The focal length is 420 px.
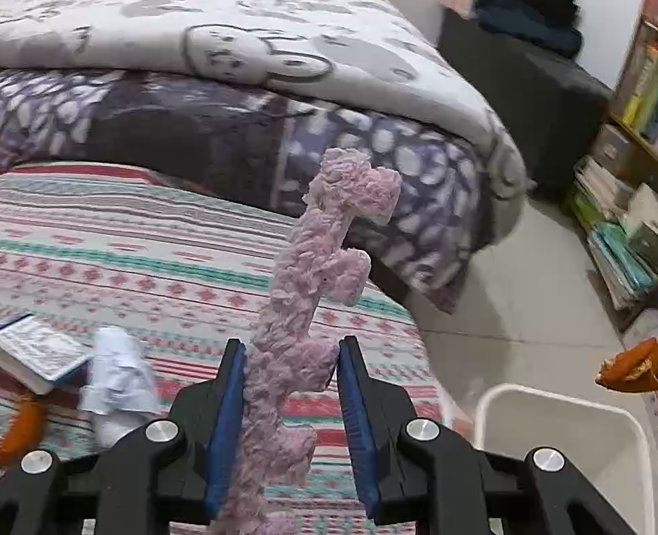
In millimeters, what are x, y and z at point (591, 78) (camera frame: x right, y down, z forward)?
(960, -656, 1170)

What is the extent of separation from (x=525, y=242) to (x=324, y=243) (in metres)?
1.05

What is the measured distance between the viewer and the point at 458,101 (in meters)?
0.52

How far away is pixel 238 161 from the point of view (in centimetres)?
49.7

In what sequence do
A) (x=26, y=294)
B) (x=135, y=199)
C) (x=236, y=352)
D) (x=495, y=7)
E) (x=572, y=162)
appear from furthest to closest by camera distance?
1. (x=495, y=7)
2. (x=572, y=162)
3. (x=135, y=199)
4. (x=26, y=294)
5. (x=236, y=352)

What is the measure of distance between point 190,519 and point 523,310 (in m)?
0.90

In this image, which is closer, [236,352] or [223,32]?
[236,352]

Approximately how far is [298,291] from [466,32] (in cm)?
204.3

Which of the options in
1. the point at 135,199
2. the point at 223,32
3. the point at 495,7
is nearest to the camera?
the point at 135,199

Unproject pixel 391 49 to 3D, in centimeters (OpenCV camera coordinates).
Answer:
(10.6, -34.6, 60.1)

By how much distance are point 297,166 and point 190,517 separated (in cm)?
47.1

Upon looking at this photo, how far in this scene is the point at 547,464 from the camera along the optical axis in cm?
6.5

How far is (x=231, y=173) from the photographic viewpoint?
1.648ft

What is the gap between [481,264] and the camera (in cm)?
92.6

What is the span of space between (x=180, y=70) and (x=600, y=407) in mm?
670

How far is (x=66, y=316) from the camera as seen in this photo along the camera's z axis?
1.052ft

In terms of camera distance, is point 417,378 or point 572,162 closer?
point 417,378

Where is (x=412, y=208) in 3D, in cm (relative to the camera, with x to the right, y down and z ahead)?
(10.3, -7.2, 50.2)

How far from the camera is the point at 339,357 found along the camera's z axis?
119 mm

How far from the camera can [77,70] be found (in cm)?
51.6

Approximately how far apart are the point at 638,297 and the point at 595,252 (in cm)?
19.0

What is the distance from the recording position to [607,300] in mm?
920

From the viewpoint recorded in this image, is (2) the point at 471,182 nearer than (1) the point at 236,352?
No
